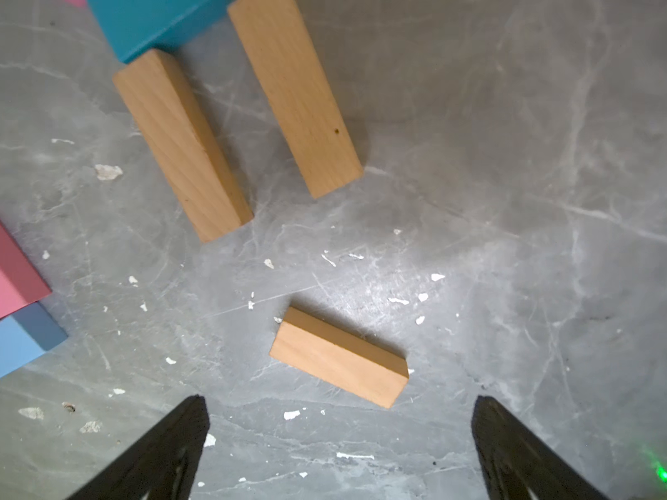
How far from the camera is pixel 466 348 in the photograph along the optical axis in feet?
0.52

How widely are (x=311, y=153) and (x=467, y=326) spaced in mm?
118

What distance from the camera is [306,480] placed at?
8.20 inches

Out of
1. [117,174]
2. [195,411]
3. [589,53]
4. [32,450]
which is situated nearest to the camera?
[195,411]

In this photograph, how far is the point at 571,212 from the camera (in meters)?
0.13

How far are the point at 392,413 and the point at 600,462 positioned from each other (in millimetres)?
131

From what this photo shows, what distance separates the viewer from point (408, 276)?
149 mm

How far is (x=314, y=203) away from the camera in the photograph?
0.469ft

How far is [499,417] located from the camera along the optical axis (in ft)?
0.27

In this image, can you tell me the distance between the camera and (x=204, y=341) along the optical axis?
0.18 metres

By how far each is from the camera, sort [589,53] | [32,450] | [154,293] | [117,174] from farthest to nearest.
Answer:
[32,450], [154,293], [117,174], [589,53]

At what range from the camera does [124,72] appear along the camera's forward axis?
12.0cm

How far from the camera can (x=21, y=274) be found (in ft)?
0.55

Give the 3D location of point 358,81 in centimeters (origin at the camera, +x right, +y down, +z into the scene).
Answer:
(1.1, -6.9, 12.4)

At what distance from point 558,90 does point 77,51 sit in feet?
0.71

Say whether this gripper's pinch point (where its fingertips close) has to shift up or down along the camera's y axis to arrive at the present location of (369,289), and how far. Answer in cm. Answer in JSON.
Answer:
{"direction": "up", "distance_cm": 3.1}

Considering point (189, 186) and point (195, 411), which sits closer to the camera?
point (195, 411)

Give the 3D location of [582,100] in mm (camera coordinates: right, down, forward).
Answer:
(103, -58, 116)

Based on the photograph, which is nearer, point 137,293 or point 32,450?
point 137,293

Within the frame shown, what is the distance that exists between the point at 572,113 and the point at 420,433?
0.18 m

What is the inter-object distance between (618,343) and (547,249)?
2.61 inches

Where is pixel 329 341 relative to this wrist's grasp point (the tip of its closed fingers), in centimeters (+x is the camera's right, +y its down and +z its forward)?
(-0.3, -0.5, 5.6)

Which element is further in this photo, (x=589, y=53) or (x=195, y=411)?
(x=589, y=53)

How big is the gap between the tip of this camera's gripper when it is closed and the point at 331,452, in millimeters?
130

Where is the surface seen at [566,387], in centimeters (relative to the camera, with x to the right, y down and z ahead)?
(13.3, 7.3, 16.0)

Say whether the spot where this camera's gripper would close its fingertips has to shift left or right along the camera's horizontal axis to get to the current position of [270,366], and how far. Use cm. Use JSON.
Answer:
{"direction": "left", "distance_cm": 4.0}

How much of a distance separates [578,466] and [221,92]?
0.29 meters
